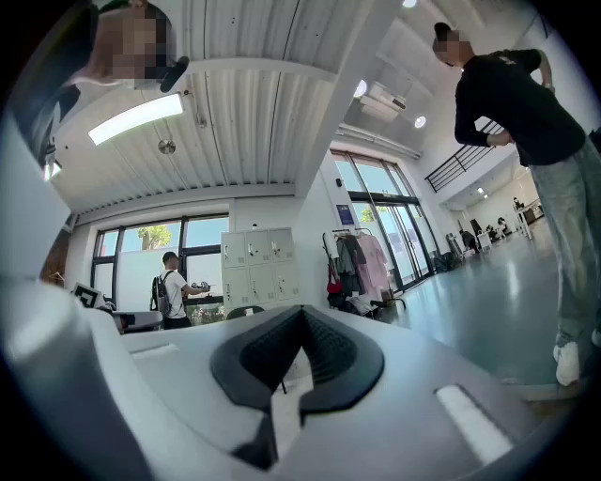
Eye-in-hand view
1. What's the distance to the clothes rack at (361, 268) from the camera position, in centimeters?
Close to 202.4 cm.
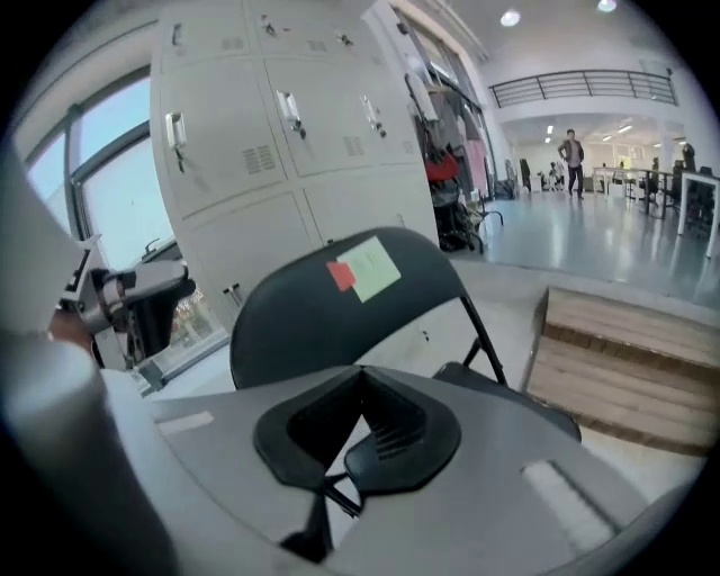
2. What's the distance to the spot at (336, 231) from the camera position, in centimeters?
Close to 45.4 cm.
